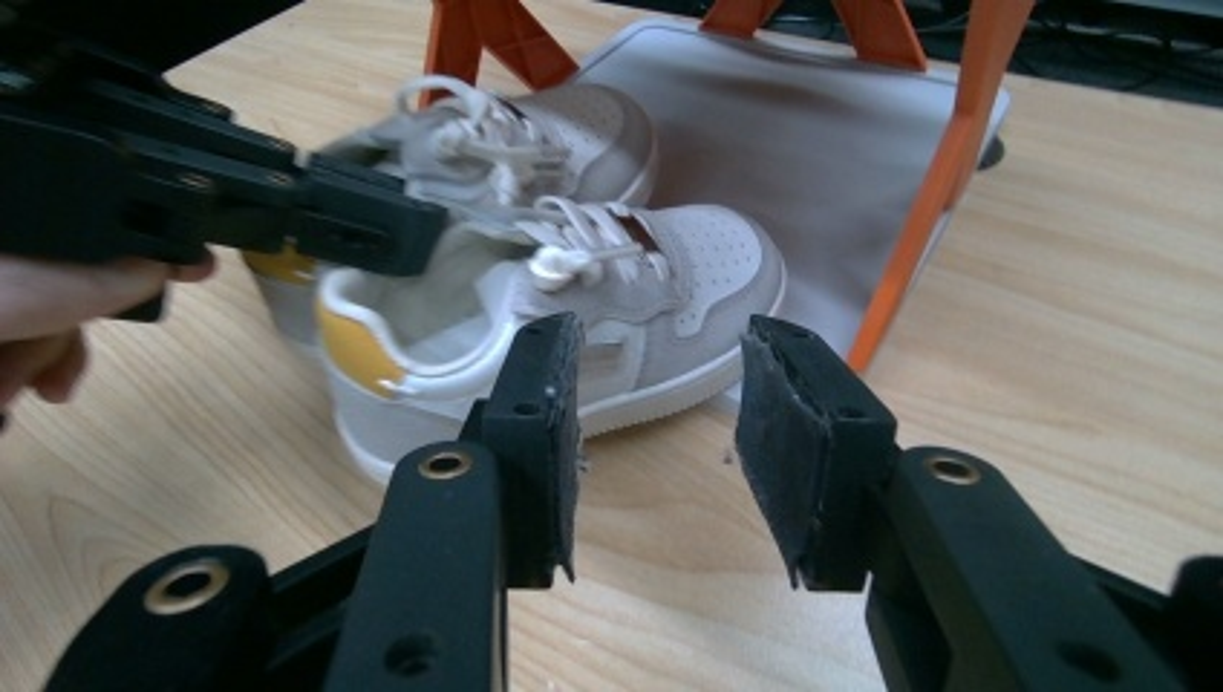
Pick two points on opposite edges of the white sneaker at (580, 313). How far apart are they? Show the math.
Actual span ≈ 15.2 cm
Opposite edges: (328, 368), (782, 269)
Span in pixels = √((782 − 328)² + (368 − 269)²) = 465 px
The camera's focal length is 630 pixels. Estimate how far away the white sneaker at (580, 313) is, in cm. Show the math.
Distance = focal length × actual span / span in pixels = 630 × 15.2 / 465 = 20.6 cm
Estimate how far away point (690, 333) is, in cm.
20.1
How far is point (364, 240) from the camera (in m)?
0.173
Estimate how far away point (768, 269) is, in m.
0.221
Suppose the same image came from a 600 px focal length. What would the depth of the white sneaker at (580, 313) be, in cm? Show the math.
Distance = focal length × actual span / span in pixels = 600 × 15.2 / 465 = 19.6 cm
